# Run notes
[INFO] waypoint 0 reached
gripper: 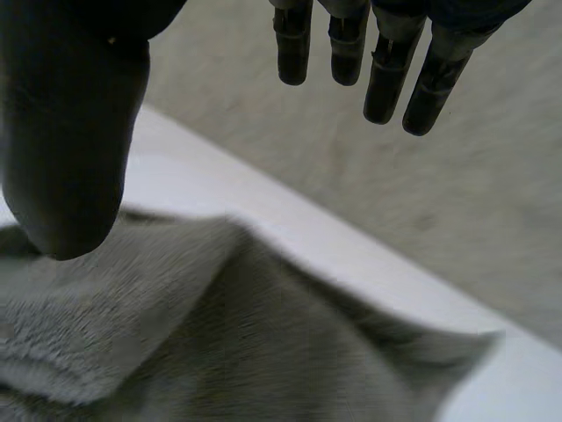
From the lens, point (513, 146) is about 493 millimeters away.
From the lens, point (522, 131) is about 486 millimeters away.
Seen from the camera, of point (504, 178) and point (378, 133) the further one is point (378, 133).
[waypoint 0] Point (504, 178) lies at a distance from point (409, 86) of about 198 millimeters.
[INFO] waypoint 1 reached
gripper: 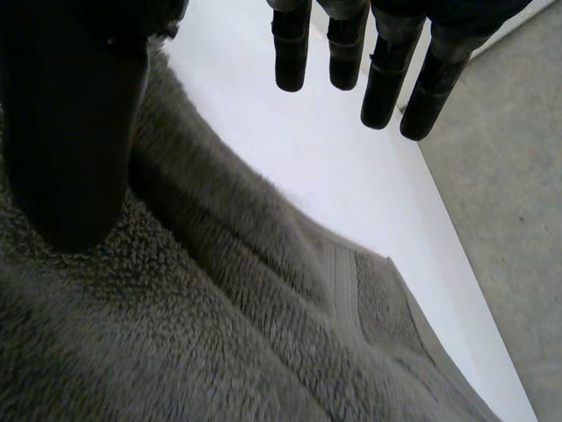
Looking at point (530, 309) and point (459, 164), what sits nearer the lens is point (530, 309).
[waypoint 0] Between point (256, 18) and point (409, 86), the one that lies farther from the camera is point (256, 18).
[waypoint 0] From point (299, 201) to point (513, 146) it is 344 millimeters.
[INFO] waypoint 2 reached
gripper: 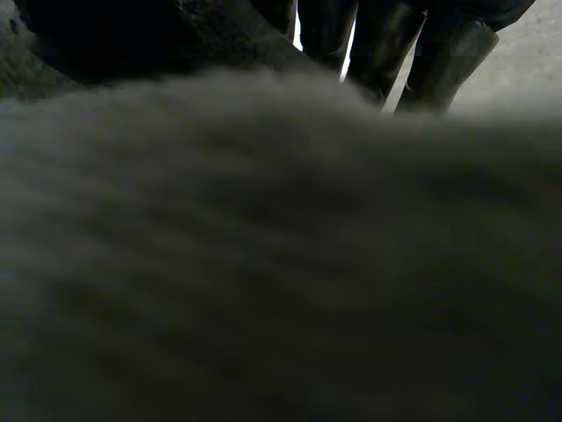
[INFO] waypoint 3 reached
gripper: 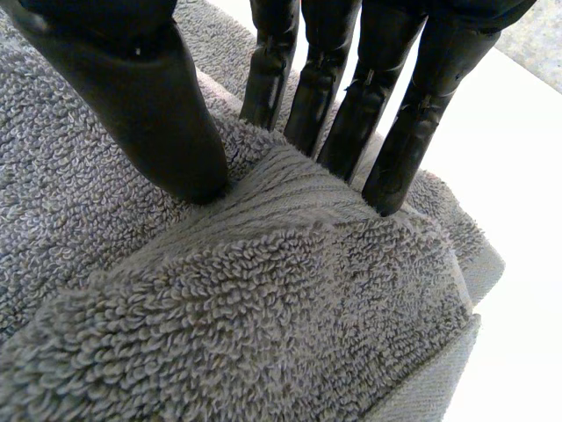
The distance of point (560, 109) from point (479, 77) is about 109 millimeters.
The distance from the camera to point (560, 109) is 413 millimeters.
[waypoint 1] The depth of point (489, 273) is 562 millimeters.
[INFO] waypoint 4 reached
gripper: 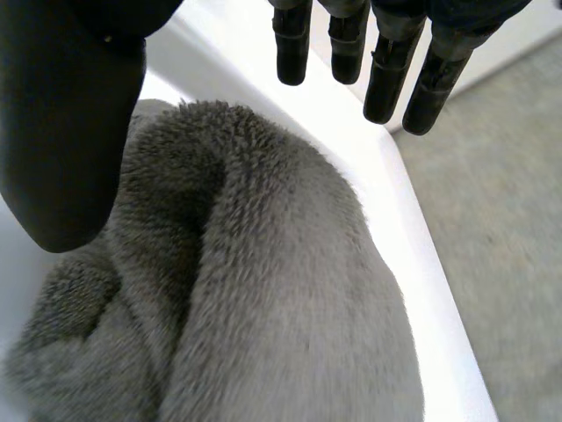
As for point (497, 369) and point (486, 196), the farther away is point (486, 196).
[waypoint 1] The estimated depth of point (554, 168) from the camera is 546 millimeters.
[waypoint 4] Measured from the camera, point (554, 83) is 678 millimeters away.
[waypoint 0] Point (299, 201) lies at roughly 643 millimeters from the camera.
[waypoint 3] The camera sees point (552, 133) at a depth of 380 millimeters.
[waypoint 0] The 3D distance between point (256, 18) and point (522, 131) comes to 487 millimeters.
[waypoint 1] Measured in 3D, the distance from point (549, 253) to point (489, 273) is 87 millimeters.
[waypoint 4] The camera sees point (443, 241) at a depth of 713 millimeters.
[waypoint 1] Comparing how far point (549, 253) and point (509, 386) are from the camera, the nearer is point (509, 386).
